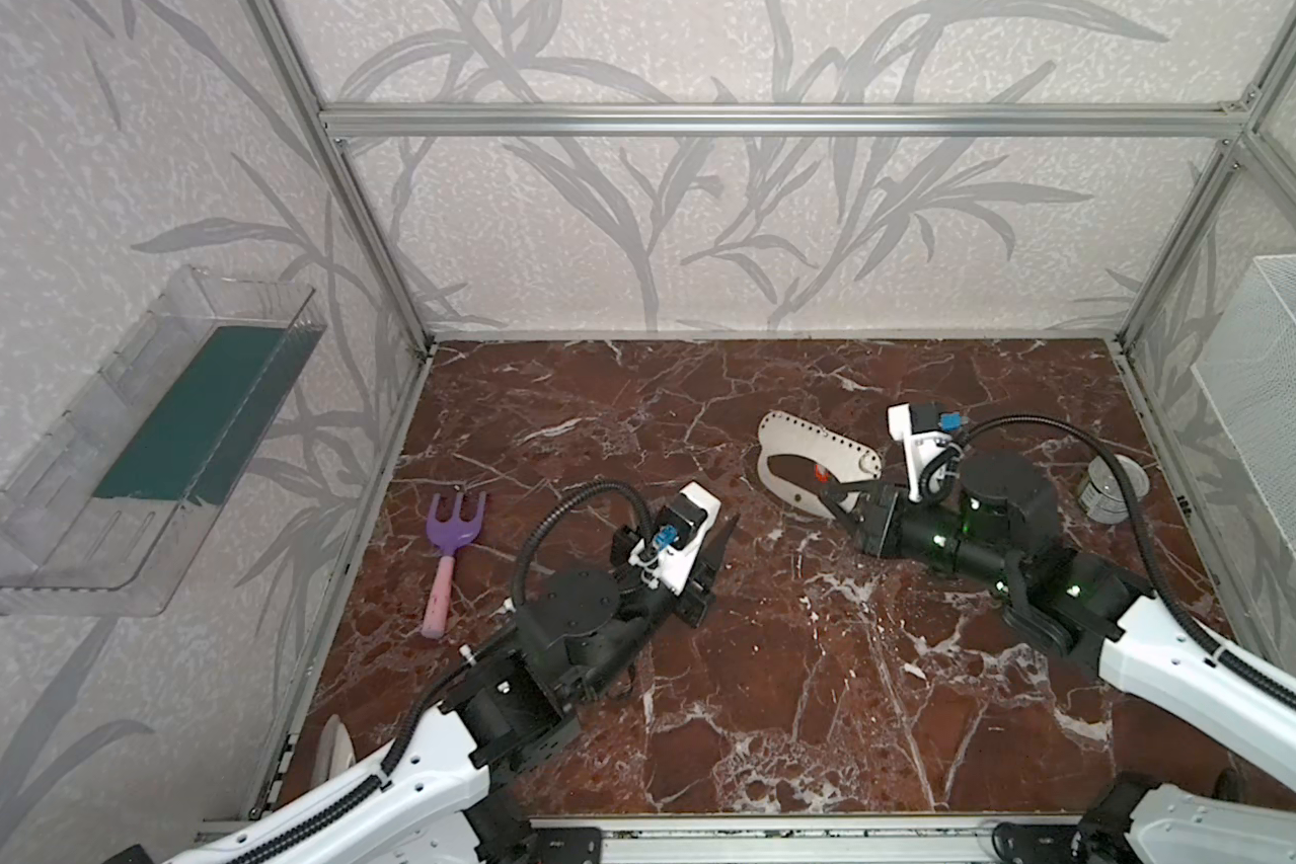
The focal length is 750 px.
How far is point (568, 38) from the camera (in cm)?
90.3
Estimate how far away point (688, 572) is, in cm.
61.4
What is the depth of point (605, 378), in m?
1.19
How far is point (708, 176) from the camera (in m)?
1.05
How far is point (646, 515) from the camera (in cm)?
55.7
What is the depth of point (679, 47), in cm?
91.6
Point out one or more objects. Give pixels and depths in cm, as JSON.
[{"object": "purple pink toy rake", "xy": [458, 531], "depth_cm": 99.2}, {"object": "aluminium front rail frame", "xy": [632, 863], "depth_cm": 76.8}]
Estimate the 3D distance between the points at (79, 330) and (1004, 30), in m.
1.00
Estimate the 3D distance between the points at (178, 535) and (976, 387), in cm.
101.5
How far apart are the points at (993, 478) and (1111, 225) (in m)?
0.74
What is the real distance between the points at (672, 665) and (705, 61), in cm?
74.4
